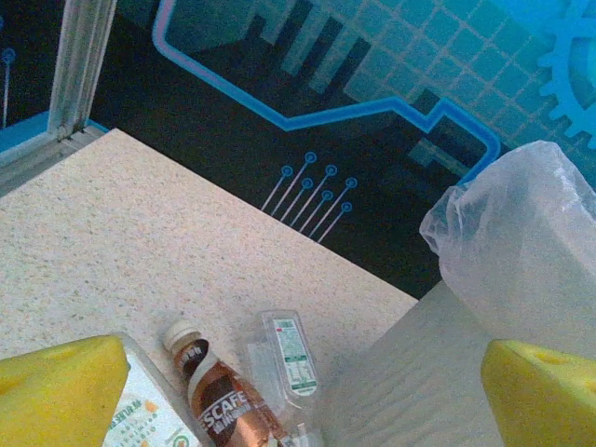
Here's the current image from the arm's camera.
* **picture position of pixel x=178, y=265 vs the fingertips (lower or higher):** Higher.
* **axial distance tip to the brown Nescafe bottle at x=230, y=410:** 121 mm.
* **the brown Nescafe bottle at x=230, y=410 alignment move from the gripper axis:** Left 58 mm and down 192 mm.
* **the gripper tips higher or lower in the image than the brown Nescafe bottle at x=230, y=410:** Higher.
